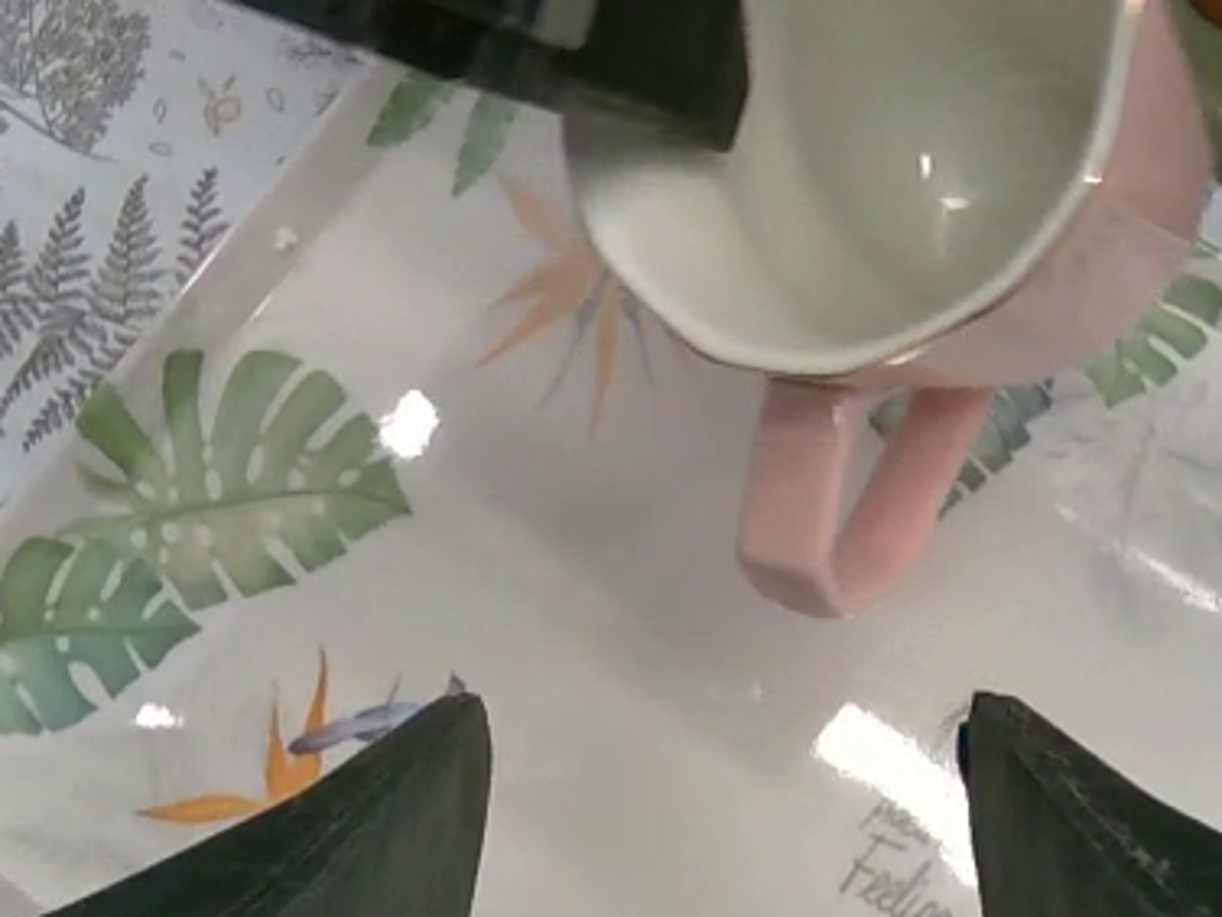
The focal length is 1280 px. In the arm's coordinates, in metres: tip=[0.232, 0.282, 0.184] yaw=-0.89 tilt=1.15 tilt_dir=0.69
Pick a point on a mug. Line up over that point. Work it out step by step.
Mug: pixel (898, 60)
Spot straight below the gripper: (752, 825)
Offset right in the image: about 0.027 m
Offset up in the image: about 0.112 m
Image right, in the arm's axes = (cos(yaw), sin(yaw)) = (cos(-0.89), sin(-0.89)) = (0.629, -0.777)
Image up, in the arm's axes = (-sin(yaw), cos(yaw)) = (0.777, 0.629)
Move = offset right * image right + offset up * image up = 0.027 * (0.629, -0.777) + 0.112 * (0.777, 0.629) = (0.104, 0.049) m
Goal = tip + move = (0.232, 0.282) + (0.104, 0.049) = (0.336, 0.331) m
Length of the move = sqrt(0.104^2 + 0.049^2) = 0.115 m
Lined up already (within 0.02 m)? 0.115 >= 0.02, so no
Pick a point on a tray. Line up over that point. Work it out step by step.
Tray: pixel (674, 876)
Spot straight below the gripper: (752, 825)
Offset right in the image: about -0.018 m
Offset up in the image: about -0.011 m
Image right, in the arm's axes = (cos(yaw), sin(yaw)) = (cos(-0.89), sin(-0.89)) = (0.629, -0.777)
Image up, in the arm's axes = (-sin(yaw), cos(yaw)) = (0.777, 0.629)
Move = offset right * image right + offset up * image up = -0.018 * (0.629, -0.777) + (-0.011) * (0.777, 0.629) = (-0.020, 0.007) m
Goal = tip + move = (0.232, 0.282) + (-0.020, 0.007) = (0.212, 0.289) m
Length of the move = sqrt((-0.020)^2 + 0.007^2) = 0.021 m
Lined up already (within 0.02 m)? 0.021 >= 0.02, so no
